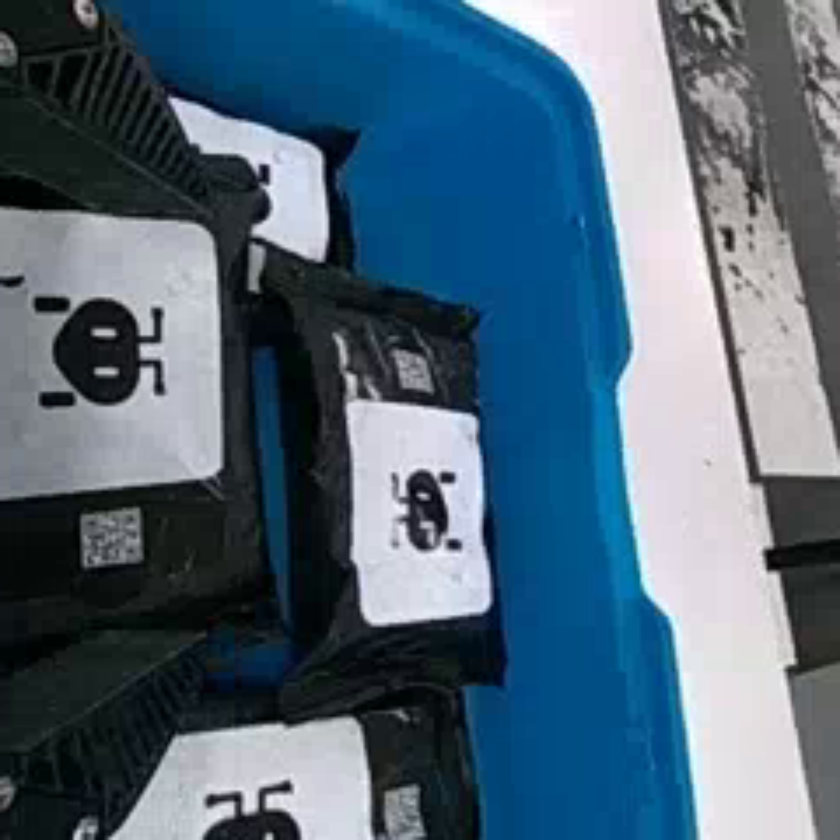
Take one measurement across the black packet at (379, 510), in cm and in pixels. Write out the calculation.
Real size ≈ 12.6 cm
Opposite edges: (362, 281), (393, 689)
Apparent size = √((393 − 362)² + (689 − 281)²) = 409 px
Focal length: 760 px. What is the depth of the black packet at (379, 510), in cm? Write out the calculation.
Distance = focal length × real size ÷ apparent size = 760 × 12.6 ÷ 409 = 23.4 cm
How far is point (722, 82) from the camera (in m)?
2.198
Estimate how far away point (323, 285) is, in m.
0.233
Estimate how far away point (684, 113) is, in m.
2.007
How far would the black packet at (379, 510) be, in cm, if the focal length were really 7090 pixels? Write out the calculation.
Distance = focal length × real size ÷ apparent size = 7090 × 12.6 ÷ 409 = 218.4 cm
